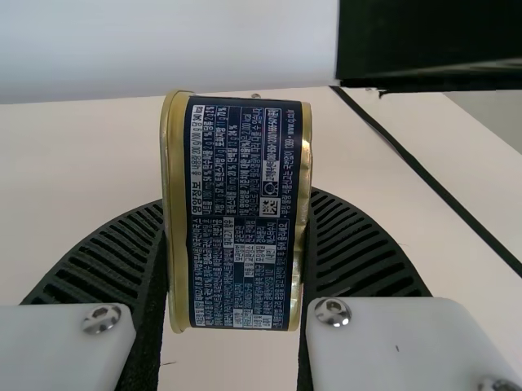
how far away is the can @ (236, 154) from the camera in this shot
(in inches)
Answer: Depth: 3.9 in.
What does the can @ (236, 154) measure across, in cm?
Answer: Looks like 4.7 cm.
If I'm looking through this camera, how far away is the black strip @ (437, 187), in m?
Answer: It's 0.464 m away.
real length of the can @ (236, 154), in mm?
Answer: I'd say 80 mm.
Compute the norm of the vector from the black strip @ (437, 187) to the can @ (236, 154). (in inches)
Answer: About 17.8 in.
